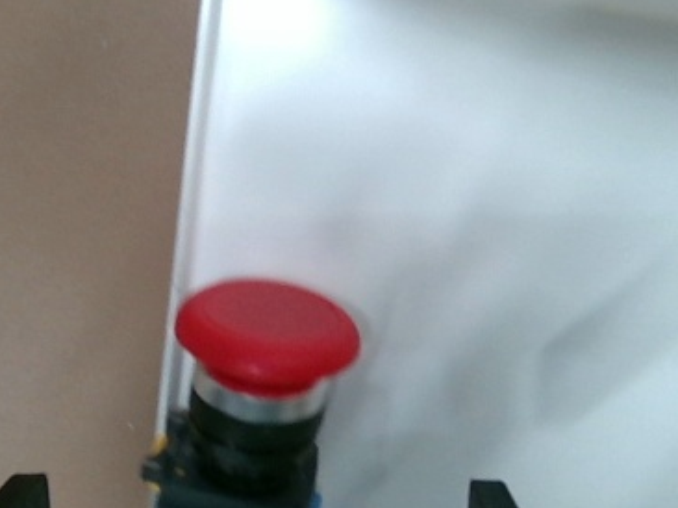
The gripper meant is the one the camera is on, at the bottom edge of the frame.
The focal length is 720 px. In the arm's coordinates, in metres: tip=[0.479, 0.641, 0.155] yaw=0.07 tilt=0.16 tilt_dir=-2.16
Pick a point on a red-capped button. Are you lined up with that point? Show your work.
Red-capped button: pixel (267, 336)
Going straight down, the gripper lands at: (284, 418)
Gap right in the image ≈ -0.005 m
Gap up in the image ≈ 0.022 m
Image right, in the arm's axes = (cos(yaw), sin(yaw)) = (cos(0.07), sin(0.07)) = (0.998, 0.070)
Image up, in the arm's axes = (-sin(yaw), cos(yaw)) = (-0.070, 0.998)
Move = gap right × image right + gap up × image up = -0.005 × (0.998, 0.070) + 0.022 × (-0.070, 0.998) = (-0.007, 0.022) m
Target = tip + move = (0.479, 0.641) + (-0.007, 0.022) = (0.472, 0.663) m
Distance to move = √((-0.007)² + 0.022²) = 0.023 m
Lined up (within 0.02 m)? 0.023 ≥ 0.02, so no
